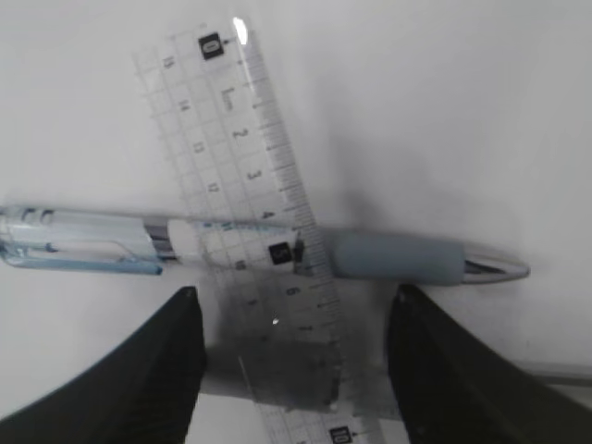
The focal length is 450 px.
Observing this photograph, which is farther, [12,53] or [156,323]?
[12,53]

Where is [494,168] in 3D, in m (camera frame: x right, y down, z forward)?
(0.048, -0.009, 0.111)

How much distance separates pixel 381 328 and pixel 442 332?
0.033m

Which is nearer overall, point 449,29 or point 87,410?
point 87,410

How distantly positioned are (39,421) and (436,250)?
3.37 inches

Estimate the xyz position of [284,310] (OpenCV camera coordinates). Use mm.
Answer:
(-4, 28, 119)

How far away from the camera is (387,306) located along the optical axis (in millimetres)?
121

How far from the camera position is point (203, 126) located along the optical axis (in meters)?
0.115

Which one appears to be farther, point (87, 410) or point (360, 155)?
point (360, 155)

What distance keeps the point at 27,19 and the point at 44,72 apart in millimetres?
14

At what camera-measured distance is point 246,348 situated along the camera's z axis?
0.125 metres

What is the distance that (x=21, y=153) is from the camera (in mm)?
124

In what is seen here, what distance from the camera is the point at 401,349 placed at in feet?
0.353

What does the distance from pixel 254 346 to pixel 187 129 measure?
6.0 cm

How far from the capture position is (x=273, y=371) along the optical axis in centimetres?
12.5

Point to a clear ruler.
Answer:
[265, 218]

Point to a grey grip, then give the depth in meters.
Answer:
[388,258], 0.110 meters

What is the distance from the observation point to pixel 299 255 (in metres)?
0.112

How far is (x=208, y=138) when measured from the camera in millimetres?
116
